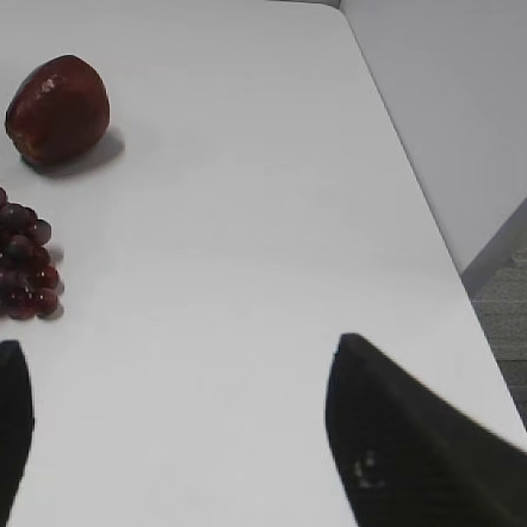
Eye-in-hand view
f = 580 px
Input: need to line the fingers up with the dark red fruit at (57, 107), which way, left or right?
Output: left
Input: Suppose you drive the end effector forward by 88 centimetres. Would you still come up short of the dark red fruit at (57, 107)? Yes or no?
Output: no
